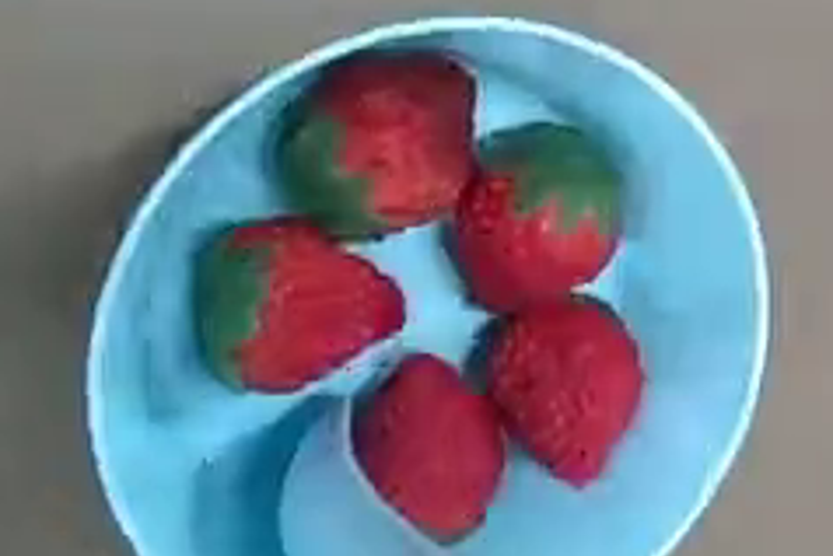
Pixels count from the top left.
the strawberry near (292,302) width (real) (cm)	3.1
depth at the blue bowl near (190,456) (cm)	23.9
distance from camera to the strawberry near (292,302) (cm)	23.3
